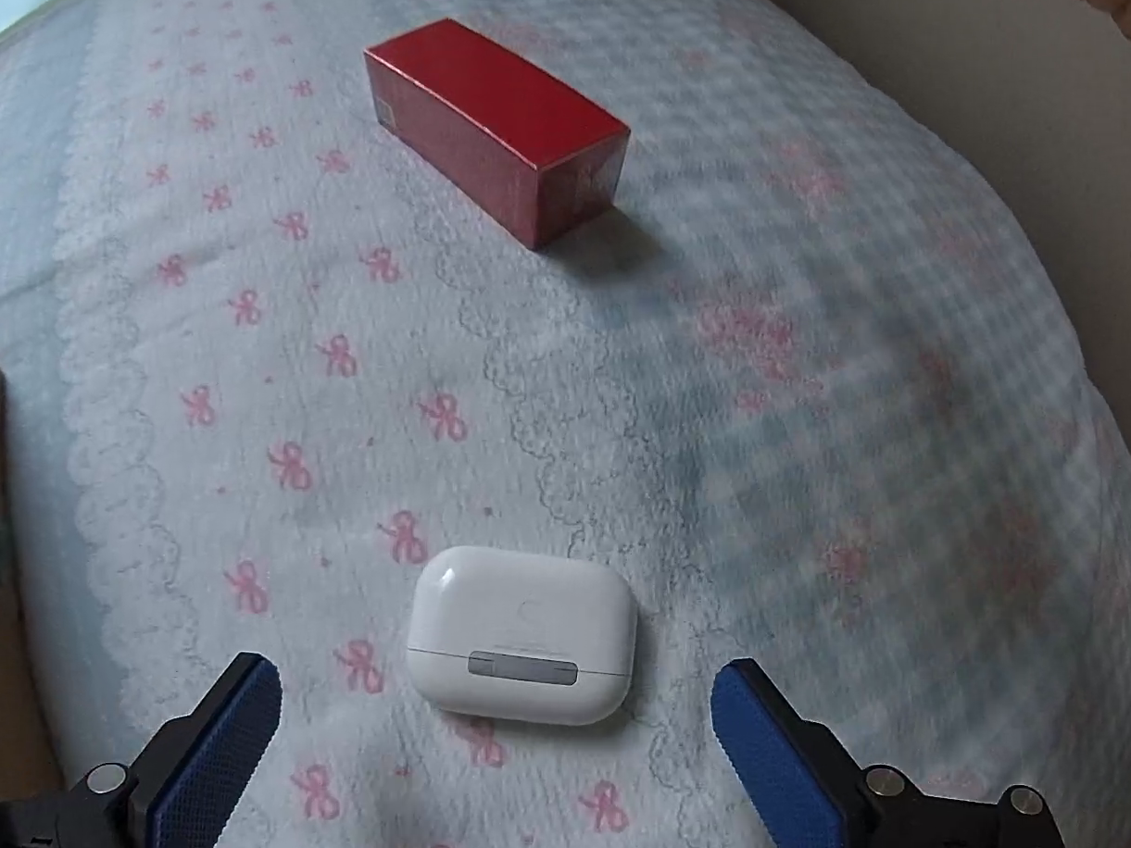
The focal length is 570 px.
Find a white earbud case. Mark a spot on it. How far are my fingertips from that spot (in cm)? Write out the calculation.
Where the fingertips would meet: at (497, 654), depth ≈ 13.1 cm
White earbud case: at (521, 635), depth ≈ 13.4 cm
Ahead = object depth - fingertip depth = 13.4 - 13.1 = 0.3 cm
Right of the fingertips ≈ 0.6 cm
Down from the fingertips ≈ -0.4 cm
Distance = √(ahead² + right² + down²) = √(0.3² + 0.6² + (-0.4)²) = 0.8 cm
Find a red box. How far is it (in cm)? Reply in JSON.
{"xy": [498, 129], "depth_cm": 14.8}
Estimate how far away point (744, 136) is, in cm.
19.9
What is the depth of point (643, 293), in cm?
17.6
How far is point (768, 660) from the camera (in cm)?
14.7
